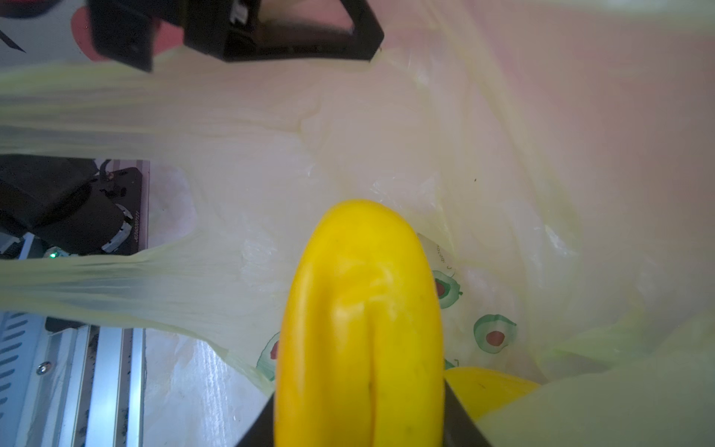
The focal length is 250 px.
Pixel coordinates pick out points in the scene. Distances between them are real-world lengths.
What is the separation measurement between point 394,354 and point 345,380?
0.01 m

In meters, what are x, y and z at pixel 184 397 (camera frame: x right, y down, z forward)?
(-0.160, 0.156, 0.225)

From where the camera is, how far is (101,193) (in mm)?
280

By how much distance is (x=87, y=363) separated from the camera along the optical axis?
0.780 feet

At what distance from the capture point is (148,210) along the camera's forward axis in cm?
33.0

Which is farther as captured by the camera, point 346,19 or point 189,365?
point 189,365

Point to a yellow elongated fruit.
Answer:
(360, 309)

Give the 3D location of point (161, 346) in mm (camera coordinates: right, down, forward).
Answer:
(-197, 124, 246)

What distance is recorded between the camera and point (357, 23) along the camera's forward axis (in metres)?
0.13

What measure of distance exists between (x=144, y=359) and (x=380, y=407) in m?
0.30

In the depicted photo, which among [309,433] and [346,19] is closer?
[309,433]

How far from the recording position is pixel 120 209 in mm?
302

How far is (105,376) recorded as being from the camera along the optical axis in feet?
0.76

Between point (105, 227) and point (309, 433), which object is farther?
point (105, 227)

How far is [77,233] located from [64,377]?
12.7cm

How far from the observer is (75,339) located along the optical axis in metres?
0.25

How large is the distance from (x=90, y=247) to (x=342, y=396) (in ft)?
1.21

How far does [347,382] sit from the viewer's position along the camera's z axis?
5.4cm
